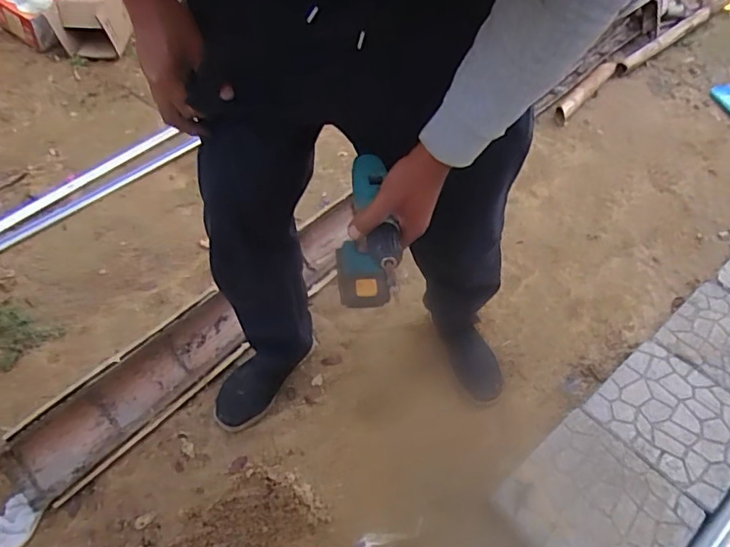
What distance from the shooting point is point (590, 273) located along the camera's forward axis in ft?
4.953

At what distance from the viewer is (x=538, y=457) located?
1093mm

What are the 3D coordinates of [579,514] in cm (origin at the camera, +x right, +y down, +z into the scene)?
(42.0, 47.1, 100.6)

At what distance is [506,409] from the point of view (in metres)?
1.181

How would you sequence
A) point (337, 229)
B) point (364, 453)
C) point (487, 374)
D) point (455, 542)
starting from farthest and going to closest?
point (337, 229) → point (487, 374) → point (364, 453) → point (455, 542)

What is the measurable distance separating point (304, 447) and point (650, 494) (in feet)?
2.321

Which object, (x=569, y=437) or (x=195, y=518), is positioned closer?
(x=195, y=518)

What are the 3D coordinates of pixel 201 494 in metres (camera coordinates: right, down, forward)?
(-0.322, 0.436, 1.033)

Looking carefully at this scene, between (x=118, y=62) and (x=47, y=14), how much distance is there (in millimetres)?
259

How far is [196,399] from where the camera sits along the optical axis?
45.61 inches

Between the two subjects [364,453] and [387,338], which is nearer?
[364,453]

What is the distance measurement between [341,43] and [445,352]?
2.620 feet

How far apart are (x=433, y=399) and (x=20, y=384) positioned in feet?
2.943

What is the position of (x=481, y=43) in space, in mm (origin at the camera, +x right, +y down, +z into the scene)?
(114, -223, 503)

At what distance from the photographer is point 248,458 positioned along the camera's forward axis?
1.081m

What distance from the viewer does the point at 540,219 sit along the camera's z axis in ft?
5.383

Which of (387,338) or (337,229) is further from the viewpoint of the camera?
(337,229)

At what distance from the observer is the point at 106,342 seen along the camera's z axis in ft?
4.052

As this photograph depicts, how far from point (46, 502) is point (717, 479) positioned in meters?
1.315

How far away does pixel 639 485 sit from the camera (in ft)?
3.398

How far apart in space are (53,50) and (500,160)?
6.061ft

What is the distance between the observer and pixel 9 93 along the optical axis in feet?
5.682

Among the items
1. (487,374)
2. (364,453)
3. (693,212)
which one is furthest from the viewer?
(693,212)
